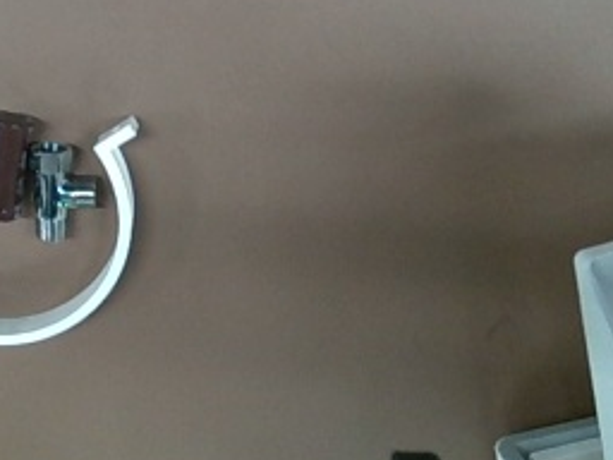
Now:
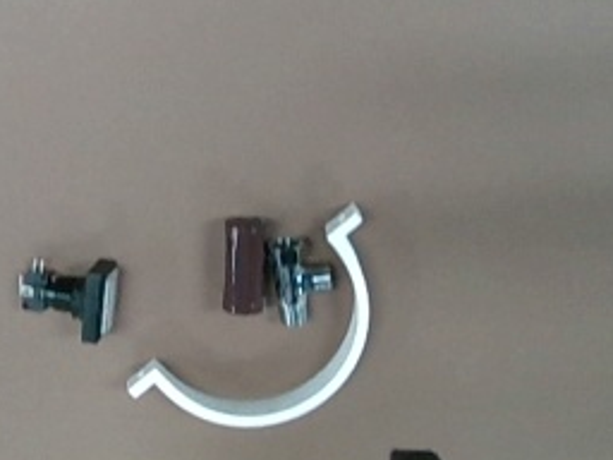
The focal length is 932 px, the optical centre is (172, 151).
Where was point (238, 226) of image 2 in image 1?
out of view
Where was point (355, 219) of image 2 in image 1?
[129, 132]
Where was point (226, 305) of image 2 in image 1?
out of view
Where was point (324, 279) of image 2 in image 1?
[87, 194]
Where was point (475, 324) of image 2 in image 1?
[249, 268]
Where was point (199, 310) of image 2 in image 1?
out of view
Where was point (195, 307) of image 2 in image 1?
out of view
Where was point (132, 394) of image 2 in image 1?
out of view
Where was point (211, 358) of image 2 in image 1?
out of view
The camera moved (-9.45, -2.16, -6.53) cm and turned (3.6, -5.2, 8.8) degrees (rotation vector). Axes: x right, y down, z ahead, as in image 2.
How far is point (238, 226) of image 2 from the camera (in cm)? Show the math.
Match in image 1: out of view, so can't triangulate
Depth by eye ~ 61.4 cm
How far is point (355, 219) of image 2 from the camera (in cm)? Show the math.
Match in image 1: (129, 132)
Lens distortion: small
Without the rotation = (129, 132) rotated by (-3.6, 5.2, -8.8) degrees = (215, 191)
Disparity in x = 215 - 355 = -140 px
Pixels from centre = 215 - 172 = 43 px
Depth = (focal length * move right - pixels from centre * move ahead) / disparity = (932 * (-9.45) - 43 * (-6.53)) / (-140) = (-8807.4 - (-280.79)) / (-140) = -8526.61 / (-140) = 60.9 cm
